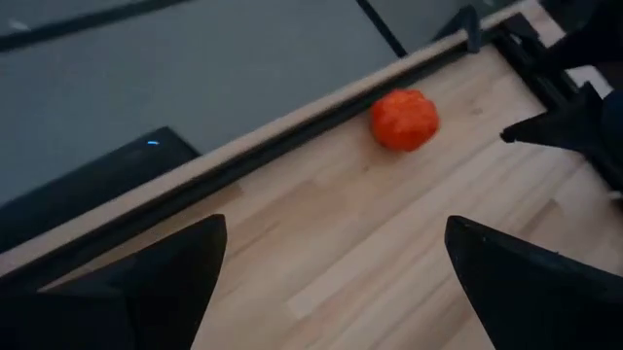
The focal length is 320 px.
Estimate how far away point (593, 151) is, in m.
0.218
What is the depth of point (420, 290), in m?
0.356
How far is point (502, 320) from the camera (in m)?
0.081
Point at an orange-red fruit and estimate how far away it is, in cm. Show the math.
Location: (405, 118)
Opposite edges: (377, 138), (430, 102)
Span in the image = √((430 − 377)² + (138 − 102)²) = 64 px
True span ≈ 7.4 cm
Depth = focal length × true span / span in the image = 320 × 7.4 / 64 = 37.0 cm
